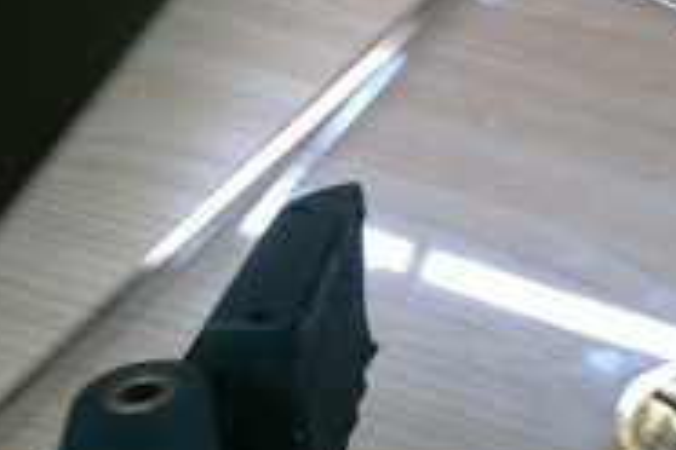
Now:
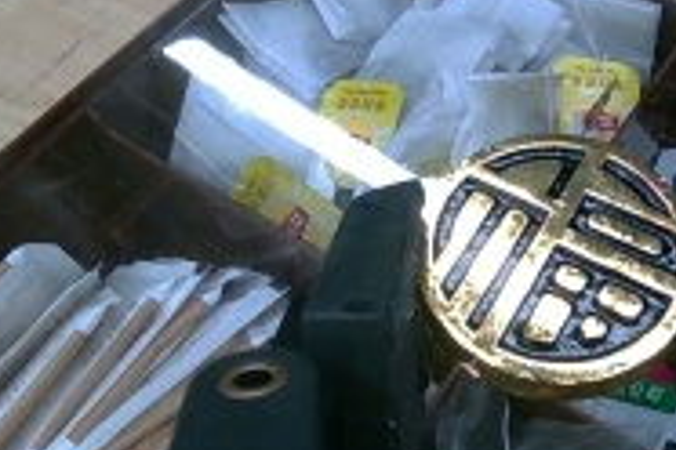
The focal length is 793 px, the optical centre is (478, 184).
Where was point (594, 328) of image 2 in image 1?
moved
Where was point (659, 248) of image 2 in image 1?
moved
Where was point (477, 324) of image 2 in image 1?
moved
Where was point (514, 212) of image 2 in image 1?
moved
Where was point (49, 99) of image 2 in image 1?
out of view
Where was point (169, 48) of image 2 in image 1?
out of view
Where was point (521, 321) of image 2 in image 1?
moved
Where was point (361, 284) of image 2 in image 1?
on the gripper
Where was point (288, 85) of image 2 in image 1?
out of view
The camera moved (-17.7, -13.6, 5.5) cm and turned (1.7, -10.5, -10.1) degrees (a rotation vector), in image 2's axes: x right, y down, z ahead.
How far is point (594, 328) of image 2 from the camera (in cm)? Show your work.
Same point in image 1: it moved, so can't triangulate
Depth by eye ≈ 8.4 cm
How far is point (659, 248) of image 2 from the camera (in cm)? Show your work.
Same point in image 1: it moved, so can't triangulate
Depth by eye ≈ 8.9 cm
